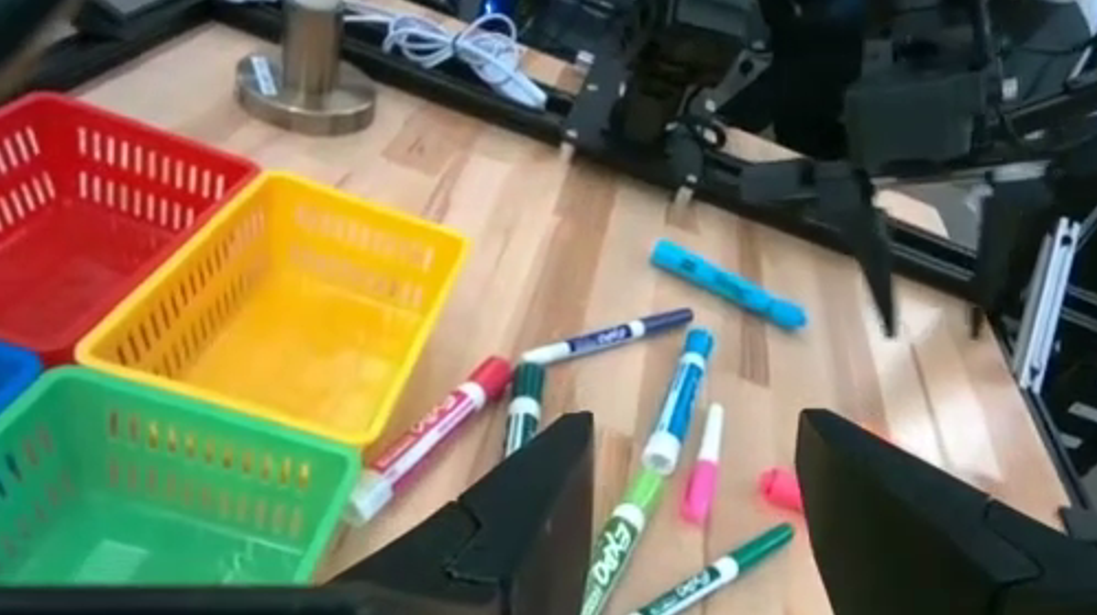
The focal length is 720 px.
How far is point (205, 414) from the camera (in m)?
0.26
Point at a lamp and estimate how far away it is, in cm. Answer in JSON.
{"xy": [315, 20], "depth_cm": 49.1}
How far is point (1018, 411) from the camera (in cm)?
56.2
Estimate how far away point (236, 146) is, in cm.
47.1
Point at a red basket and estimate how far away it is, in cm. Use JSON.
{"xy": [40, 185], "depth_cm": 36.5}
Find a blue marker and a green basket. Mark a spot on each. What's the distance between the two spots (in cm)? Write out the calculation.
Blue marker: pixel (726, 286), depth ≈ 52.8 cm
Green basket: pixel (130, 501), depth ≈ 28.0 cm
Offset in the image plane ≈ 28.5 cm
Depth offset = 52.8 - 28.0 = 24.8 cm
Total distance = √(offset in the image plane² + depth offset²) = √(28.5² + 24.8²) = 37.8 cm
